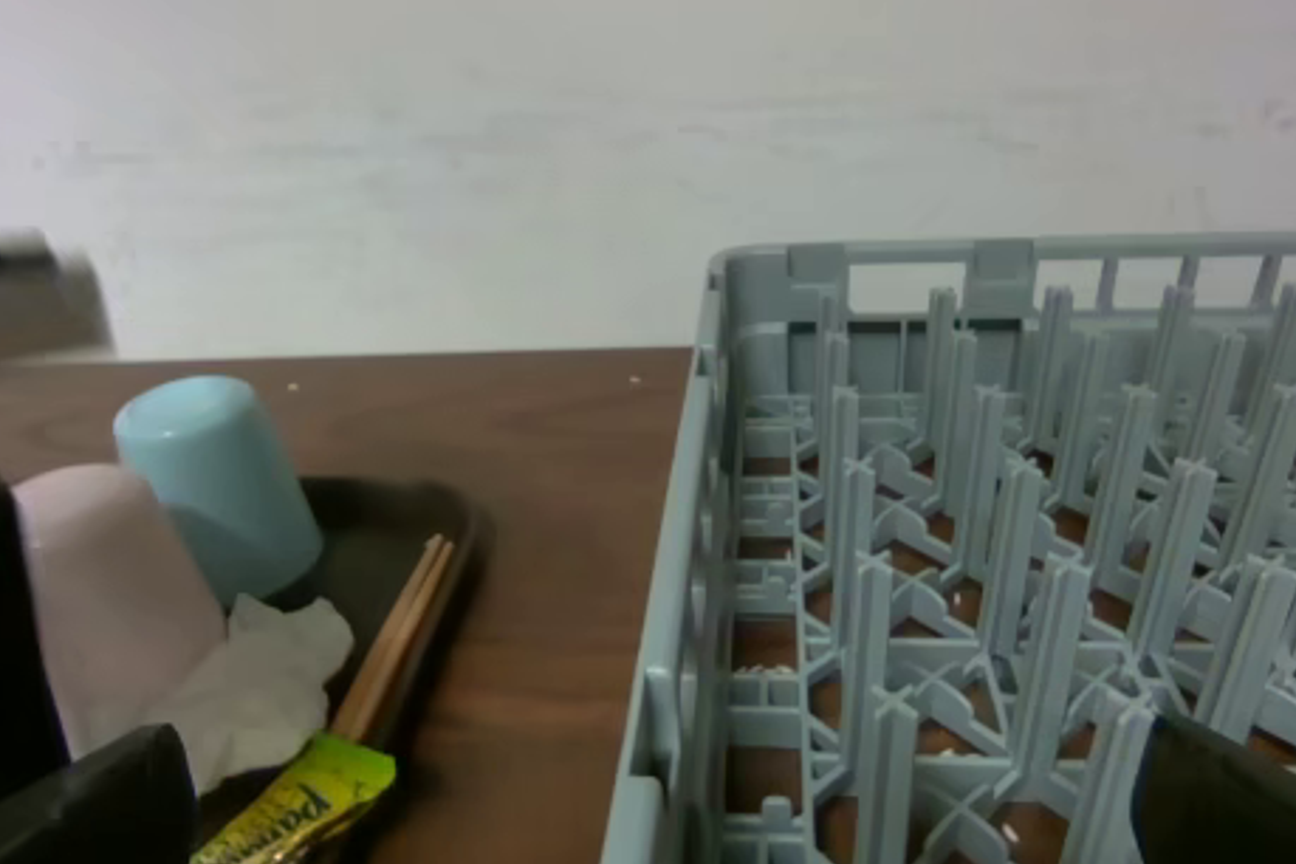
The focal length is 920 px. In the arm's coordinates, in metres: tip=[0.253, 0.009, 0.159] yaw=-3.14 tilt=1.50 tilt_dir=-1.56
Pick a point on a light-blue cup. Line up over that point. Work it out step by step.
Light-blue cup: at (199, 441)
Going straight down, the gripper lands: below the picture
Offset right in the picture ≈ -0.197 m
Offset up in the picture ≈ 0.257 m
Picture right, in the arm's axes = (cos(yaw), sin(yaw)) = (cos(-3.14), sin(-3.14)) = (-1.000, -0.002)
Picture up, in the arm's axes = (-sin(yaw), cos(yaw)) = (0.002, -1.000)
Move = offset right · picture right + offset up · picture up = -0.197 · (-1.000, -0.002) + 0.257 · (0.002, -1.000) = (0.198, -0.257) m
Target = tip + move = (0.253, 0.009) + (0.198, -0.257) = (0.451, -0.248) m
Distance to move = √(0.198² + (-0.257)²) = 0.324 m
Lined up to begin with (within 0.02 m)? 0.324 ≥ 0.02, so no
